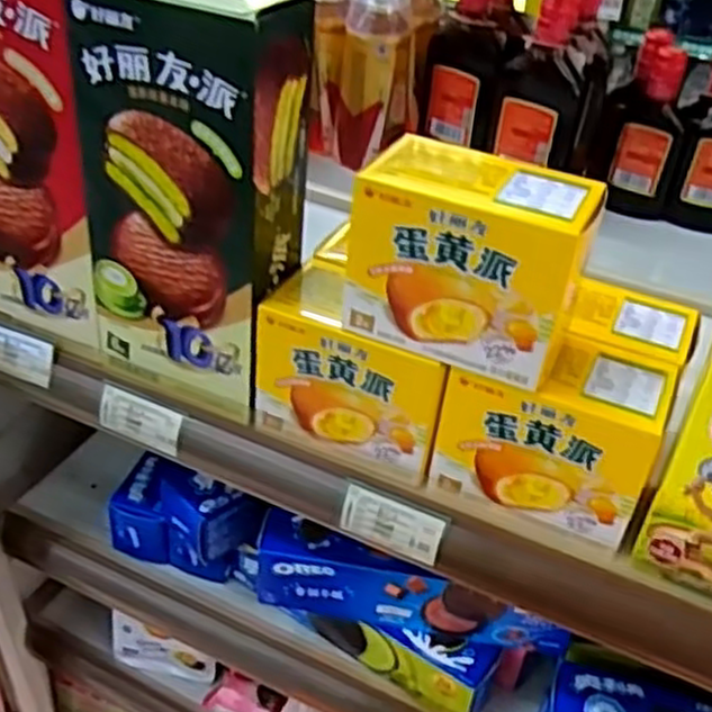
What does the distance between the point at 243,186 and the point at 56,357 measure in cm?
20.0

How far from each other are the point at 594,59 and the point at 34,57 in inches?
21.85

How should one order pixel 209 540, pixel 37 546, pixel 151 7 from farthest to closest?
1. pixel 37 546
2. pixel 209 540
3. pixel 151 7

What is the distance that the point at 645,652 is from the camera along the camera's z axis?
0.500 metres

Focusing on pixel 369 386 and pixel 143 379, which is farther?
pixel 143 379

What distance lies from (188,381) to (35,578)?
0.410 meters

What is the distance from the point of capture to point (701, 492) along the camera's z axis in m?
0.404

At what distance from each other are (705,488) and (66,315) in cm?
37.7

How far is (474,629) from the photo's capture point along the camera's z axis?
563 millimetres

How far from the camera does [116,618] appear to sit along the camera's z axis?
2.413ft

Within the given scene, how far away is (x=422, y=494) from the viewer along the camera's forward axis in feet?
1.574

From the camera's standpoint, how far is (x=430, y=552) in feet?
1.539

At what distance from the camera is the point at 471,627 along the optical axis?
570 mm

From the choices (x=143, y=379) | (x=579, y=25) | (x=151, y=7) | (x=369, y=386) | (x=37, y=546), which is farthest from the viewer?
(x=579, y=25)

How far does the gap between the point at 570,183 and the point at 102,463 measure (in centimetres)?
48.9

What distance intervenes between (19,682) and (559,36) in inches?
29.31

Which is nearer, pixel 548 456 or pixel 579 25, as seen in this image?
pixel 548 456

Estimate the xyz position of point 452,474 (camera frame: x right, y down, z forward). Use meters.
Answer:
(0.053, 0.065, 0.469)

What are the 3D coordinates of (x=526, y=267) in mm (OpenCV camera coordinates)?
(77, -40, 386)

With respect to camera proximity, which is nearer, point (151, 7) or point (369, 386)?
point (151, 7)

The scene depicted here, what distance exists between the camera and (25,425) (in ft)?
2.366

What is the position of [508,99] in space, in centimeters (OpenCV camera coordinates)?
(14.1, -23.7, 80.2)

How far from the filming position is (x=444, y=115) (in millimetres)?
872
